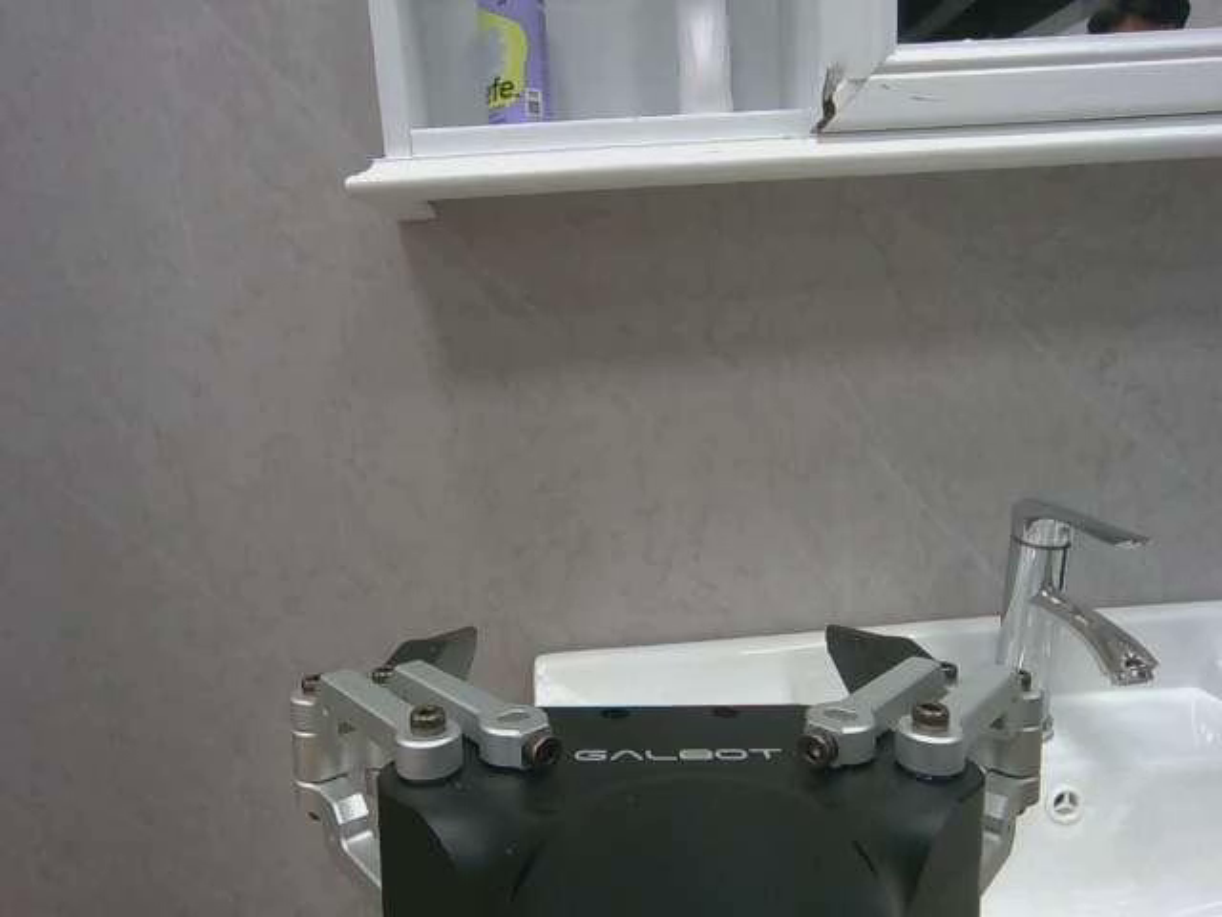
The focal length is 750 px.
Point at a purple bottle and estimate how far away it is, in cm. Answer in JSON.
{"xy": [520, 67], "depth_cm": 49.3}
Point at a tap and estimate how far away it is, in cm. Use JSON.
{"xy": [1037, 606], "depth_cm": 56.1}
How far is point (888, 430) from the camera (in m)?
0.627
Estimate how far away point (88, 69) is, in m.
0.550
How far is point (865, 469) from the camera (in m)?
0.633
